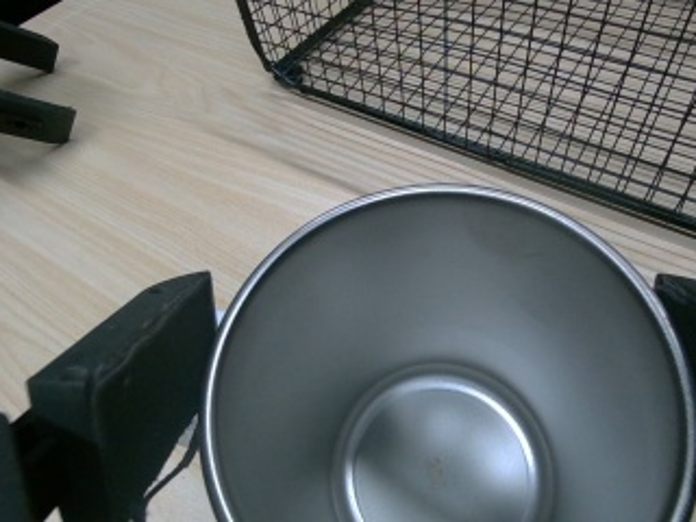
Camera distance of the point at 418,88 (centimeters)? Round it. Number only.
29
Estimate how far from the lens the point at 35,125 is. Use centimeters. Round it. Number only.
29
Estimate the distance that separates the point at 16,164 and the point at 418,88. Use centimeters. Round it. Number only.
25
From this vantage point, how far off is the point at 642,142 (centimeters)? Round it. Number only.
23
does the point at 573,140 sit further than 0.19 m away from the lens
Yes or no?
Yes
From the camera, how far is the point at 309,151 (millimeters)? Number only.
273
